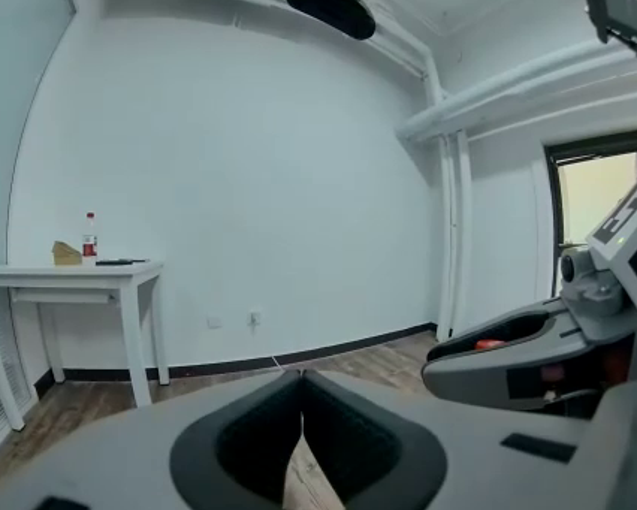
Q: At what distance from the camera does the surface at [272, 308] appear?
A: 1.50 m
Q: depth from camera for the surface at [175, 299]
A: 1.19 m
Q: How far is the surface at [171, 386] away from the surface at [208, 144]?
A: 1.54 m
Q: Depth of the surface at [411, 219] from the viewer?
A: 2.14 m
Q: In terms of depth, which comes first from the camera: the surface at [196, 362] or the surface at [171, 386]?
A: The surface at [171, 386]
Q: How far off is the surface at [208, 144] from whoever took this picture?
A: 1.25 m
